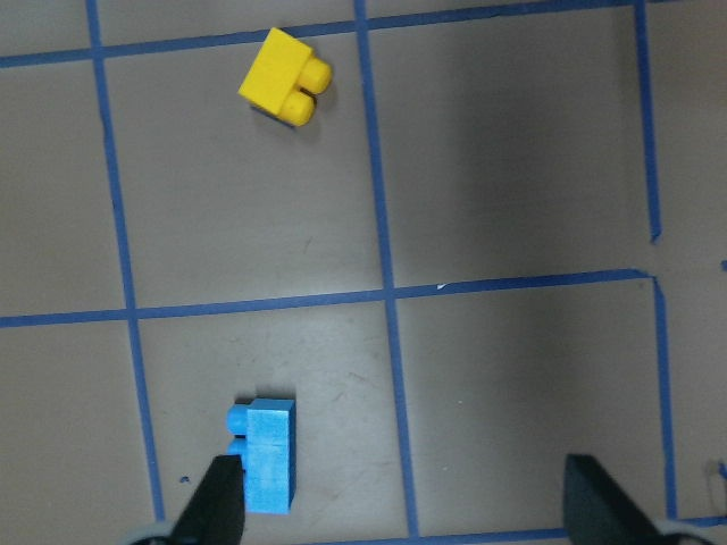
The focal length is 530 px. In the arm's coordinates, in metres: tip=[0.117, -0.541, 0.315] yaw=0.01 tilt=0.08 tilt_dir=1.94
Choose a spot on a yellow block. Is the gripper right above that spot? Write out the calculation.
Yellow block: at (286, 68)
Going straight down, the gripper lands at: (393, 324)
Offset right in the image ≈ -0.085 m
Offset up in the image ≈ 0.220 m
Image right, in the arm's axes = (cos(yaw), sin(yaw)) = (cos(0.01), sin(0.01)) = (1.000, 0.010)
Image up, in the arm's axes = (-sin(yaw), cos(yaw)) = (-0.010, 1.000)
Move = offset right × image right + offset up × image up = -0.085 × (1.000, 0.010) + 0.220 × (-0.010, 1.000) = (-0.087, 0.219) m
Goal = tip + move = (0.117, -0.541) + (-0.087, 0.219) = (0.030, -0.322) m
Distance to move = √((-0.087)² + 0.219²) = 0.236 m
Lined up (within 0.02 m)? 0.236 ≥ 0.02, so no
